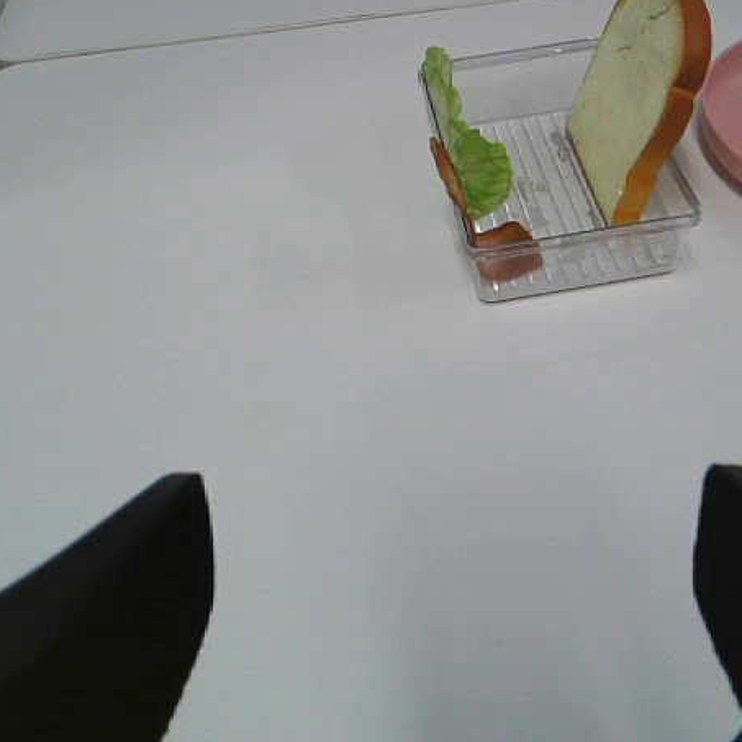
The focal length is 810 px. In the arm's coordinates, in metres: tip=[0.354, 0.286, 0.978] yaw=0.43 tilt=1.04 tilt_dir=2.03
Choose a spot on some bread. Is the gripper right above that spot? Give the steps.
Bread: at (634, 104)
Going straight down, the gripper lands: below the picture
Gap right in the picture ≈ 0.102 m
Gap up in the picture ≈ 0.343 m
Picture right, in the arm's axes = (cos(yaw), sin(yaw)) = (cos(0.43), sin(0.43)) = (0.909, 0.417)
Picture up, in the arm's axes = (-sin(yaw), cos(yaw)) = (-0.417, 0.909)
Move = gap right × picture right + gap up × picture up = 0.102 × (0.909, 0.417) + 0.343 × (-0.417, 0.909) = (-0.050, 0.354) m
New position = tip + move = (0.354, 0.286) + (-0.050, 0.354) = (0.304, 0.640) m
Distance to move = √((-0.050)² + 0.354²) = 0.358 m
Lined up (within 0.02 m)? 0.358 ≥ 0.02, so no
